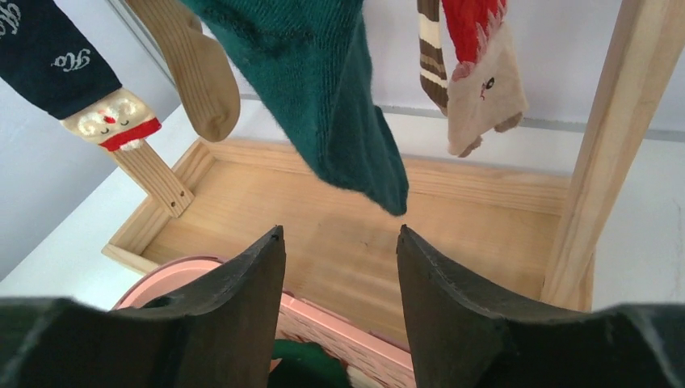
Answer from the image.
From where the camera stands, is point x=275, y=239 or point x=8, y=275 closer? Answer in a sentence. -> For point x=275, y=239 versus point x=8, y=275, closer to the camera is point x=275, y=239.
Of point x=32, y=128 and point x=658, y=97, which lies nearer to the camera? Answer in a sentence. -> In the depth comparison of point x=32, y=128 and point x=658, y=97, the closer one is point x=658, y=97.
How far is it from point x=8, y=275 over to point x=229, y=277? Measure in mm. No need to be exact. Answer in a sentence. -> The 3D distance between point x=8, y=275 and point x=229, y=277 comes to 764 millimeters.
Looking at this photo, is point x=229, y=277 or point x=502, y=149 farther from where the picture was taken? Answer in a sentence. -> Between point x=229, y=277 and point x=502, y=149, the greater distance from the camera belongs to point x=502, y=149.
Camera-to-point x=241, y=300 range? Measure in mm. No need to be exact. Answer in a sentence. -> Point x=241, y=300 appears at a camera distance of 83 millimeters.
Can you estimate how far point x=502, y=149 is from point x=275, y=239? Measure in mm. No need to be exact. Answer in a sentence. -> Measured point to point, point x=275, y=239 and point x=502, y=149 are 406 millimeters apart.
